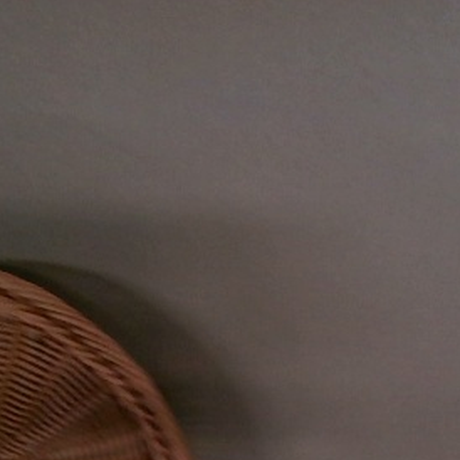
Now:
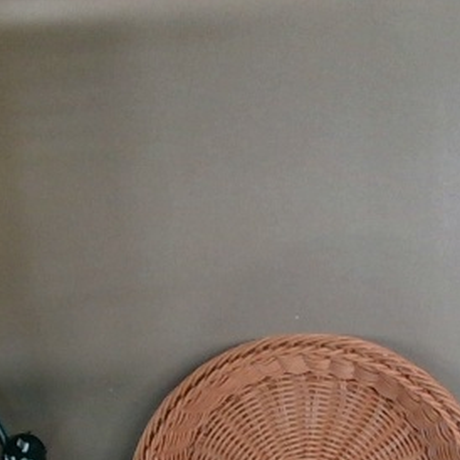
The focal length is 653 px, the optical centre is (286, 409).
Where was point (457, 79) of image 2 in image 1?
out of view
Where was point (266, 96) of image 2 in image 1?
out of view
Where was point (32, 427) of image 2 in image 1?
out of view
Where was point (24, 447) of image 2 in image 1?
out of view
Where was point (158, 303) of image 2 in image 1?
out of view
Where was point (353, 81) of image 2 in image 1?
out of view
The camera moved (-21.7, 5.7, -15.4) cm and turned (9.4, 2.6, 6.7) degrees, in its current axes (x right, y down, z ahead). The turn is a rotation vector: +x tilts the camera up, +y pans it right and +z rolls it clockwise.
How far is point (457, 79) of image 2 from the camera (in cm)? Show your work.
Same point in image 1: out of view, so can't triangulate
Estimated depth ≈ 49.5 cm
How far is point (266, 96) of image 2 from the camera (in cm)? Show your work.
Same point in image 1: out of view, so can't triangulate
Estimated depth ≈ 50.2 cm
